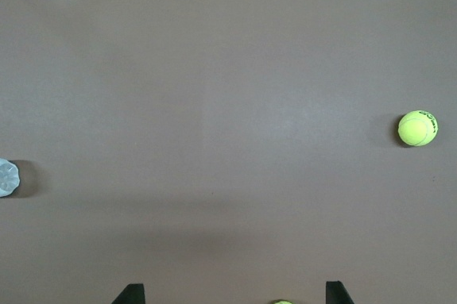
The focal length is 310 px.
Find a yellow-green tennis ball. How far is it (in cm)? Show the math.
Pixel: (417, 130)
Edge pixels: (418, 110), (418, 145)
Span in pixels = 145 - 110 = 35 px
Actual span: about 6.4 cm
Distance from the camera = focal length * actual span / span in pixels = 310 * 6.4 / 35 = 56.7 cm
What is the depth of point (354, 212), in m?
0.621
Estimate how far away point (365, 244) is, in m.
0.626
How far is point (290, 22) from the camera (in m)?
0.589
